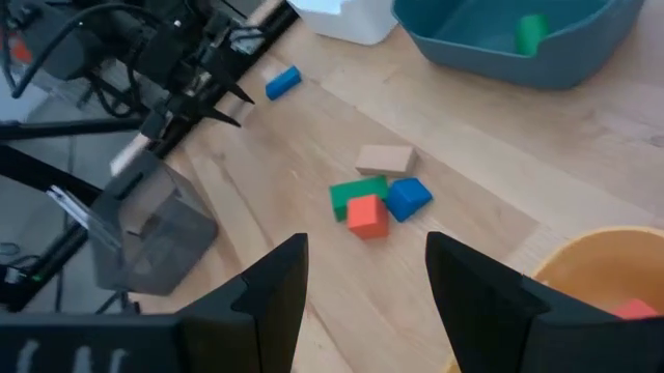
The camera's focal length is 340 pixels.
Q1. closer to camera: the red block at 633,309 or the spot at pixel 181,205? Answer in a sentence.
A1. Of the two, the red block at 633,309 and the spot at pixel 181,205, the one nearest the camera is the red block at 633,309.

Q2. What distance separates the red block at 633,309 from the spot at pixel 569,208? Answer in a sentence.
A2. Measured in 3D, the distance from the red block at 633,309 to the spot at pixel 569,208 is 0.097 m.

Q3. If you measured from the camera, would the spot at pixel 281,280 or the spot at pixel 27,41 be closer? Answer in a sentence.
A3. Of the spot at pixel 281,280 and the spot at pixel 27,41, the camera is closer to the spot at pixel 281,280.

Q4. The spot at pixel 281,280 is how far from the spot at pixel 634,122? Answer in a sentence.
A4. The Euclidean distance from the spot at pixel 634,122 to the spot at pixel 281,280 measures 0.308 m.

